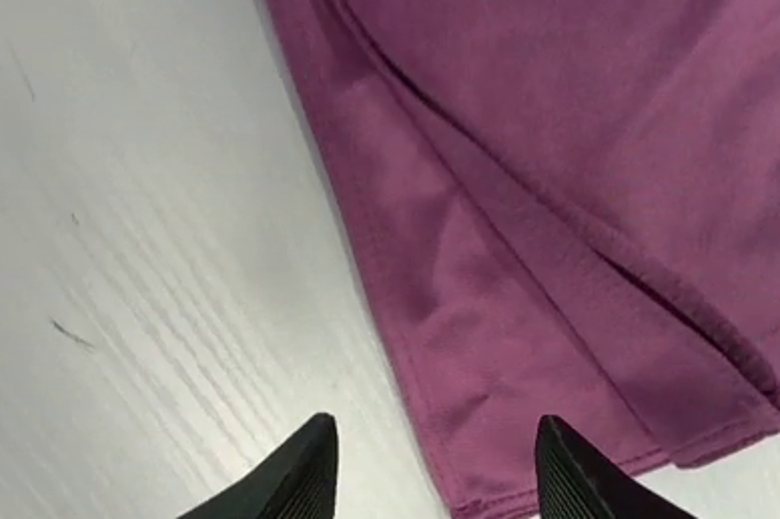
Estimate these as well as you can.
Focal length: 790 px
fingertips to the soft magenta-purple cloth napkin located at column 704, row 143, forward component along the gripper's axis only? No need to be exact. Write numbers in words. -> Nine centimetres.
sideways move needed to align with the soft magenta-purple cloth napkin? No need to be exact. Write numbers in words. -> Seven centimetres right.
